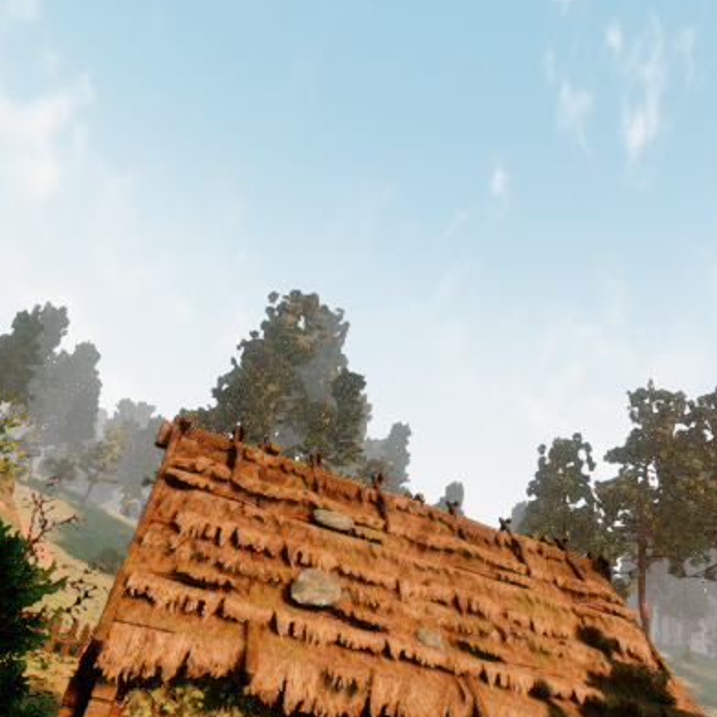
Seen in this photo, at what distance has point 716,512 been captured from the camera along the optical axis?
61274 mm

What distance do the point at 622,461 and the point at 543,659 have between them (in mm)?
58712

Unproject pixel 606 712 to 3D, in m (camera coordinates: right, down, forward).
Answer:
(4.83, 6.95, 10.60)

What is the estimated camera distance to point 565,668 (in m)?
11.4

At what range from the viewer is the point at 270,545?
10.9 metres

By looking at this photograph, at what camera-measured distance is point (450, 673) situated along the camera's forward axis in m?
9.87

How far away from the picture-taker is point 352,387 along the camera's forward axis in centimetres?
7133

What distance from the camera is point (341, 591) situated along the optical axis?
1055cm

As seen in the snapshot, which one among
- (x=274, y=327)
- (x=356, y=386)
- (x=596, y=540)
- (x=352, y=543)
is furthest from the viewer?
(x=274, y=327)

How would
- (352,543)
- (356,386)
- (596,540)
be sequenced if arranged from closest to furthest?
(352,543) → (596,540) → (356,386)

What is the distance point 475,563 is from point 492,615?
1.85m

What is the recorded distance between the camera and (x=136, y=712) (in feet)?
25.9

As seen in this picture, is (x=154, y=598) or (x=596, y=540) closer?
(x=154, y=598)

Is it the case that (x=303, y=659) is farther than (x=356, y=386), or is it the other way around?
(x=356, y=386)

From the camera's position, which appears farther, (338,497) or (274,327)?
(274,327)

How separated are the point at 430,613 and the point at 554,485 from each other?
55.1 m

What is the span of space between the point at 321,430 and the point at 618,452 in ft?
110

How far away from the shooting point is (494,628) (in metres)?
11.4

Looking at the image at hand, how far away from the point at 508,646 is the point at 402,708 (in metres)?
3.26

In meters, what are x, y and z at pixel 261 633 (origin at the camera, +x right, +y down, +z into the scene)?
(-1.53, 4.43, 8.97)

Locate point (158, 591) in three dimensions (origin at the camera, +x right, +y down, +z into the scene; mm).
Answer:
(-3029, 3613, 8741)

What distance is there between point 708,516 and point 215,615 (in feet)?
214

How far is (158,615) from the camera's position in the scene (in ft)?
27.9
